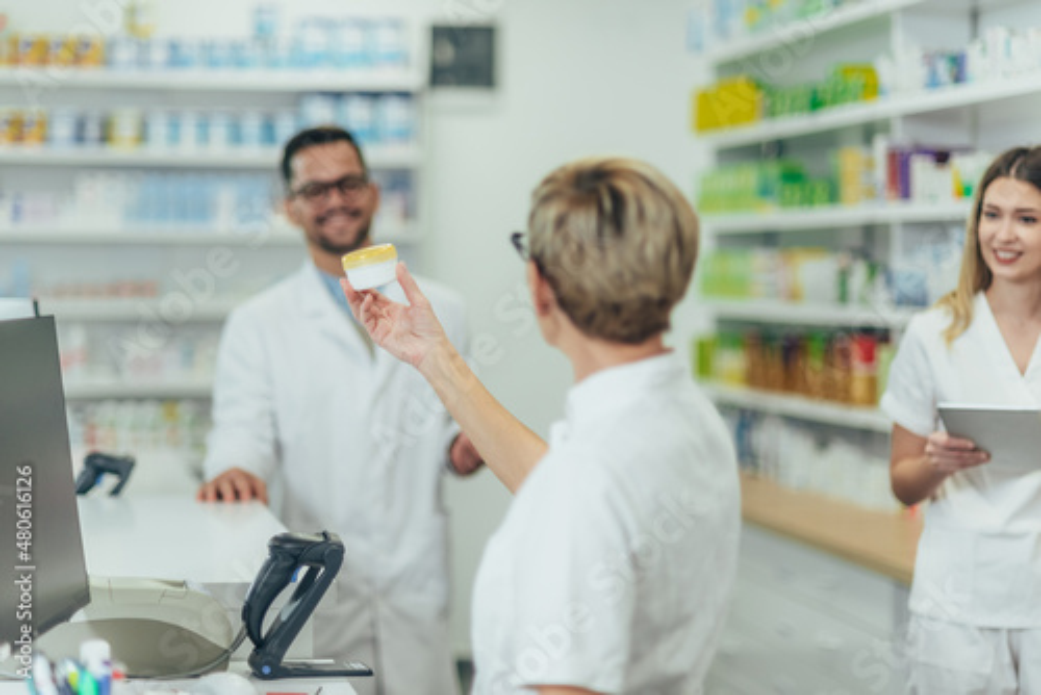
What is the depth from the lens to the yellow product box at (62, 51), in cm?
554.3
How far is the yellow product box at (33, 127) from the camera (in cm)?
555.5
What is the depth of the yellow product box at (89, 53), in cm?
556.6
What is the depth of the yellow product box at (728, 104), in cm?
563.1
